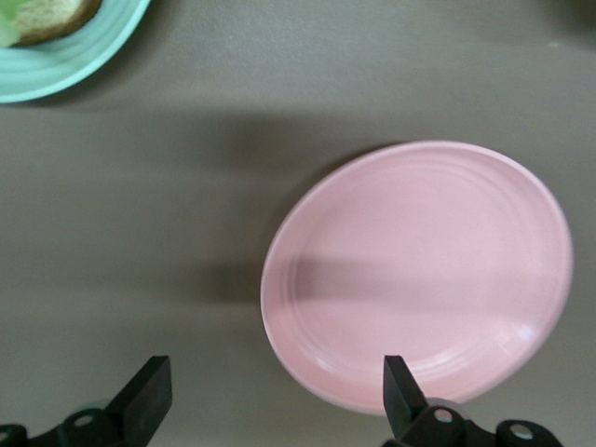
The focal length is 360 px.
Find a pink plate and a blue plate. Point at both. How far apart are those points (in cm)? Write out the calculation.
Pink plate: pixel (426, 253), depth ≈ 24.3 cm
Blue plate: pixel (40, 70), depth ≈ 18.2 cm
Difference in the image plane ≈ 23.8 cm
Depth difference = 24.3 − 18.2 = 6.1 cm
Distance = √(difference in the image plane² + depth difference²) = √(23.8² + 6.1²) = 24.6 cm
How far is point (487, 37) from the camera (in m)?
0.199
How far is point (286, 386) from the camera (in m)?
0.282
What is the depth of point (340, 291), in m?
0.249
